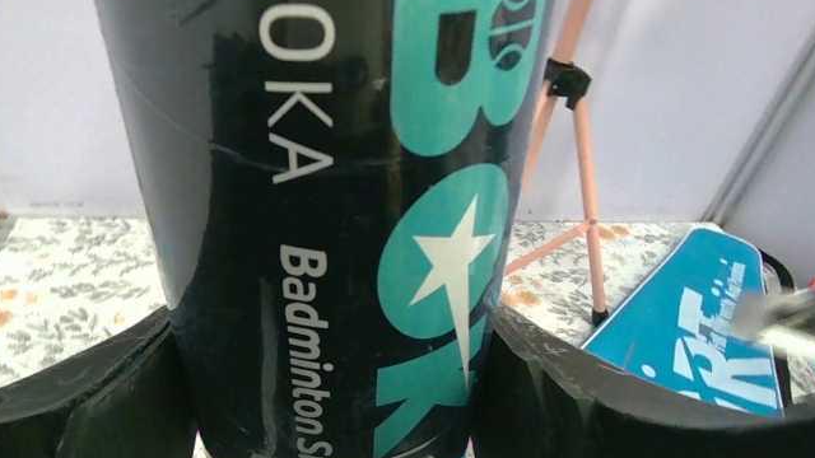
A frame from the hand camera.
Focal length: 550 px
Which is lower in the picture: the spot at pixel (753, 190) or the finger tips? The finger tips
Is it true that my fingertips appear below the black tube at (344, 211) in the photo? Yes
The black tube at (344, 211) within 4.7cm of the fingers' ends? No
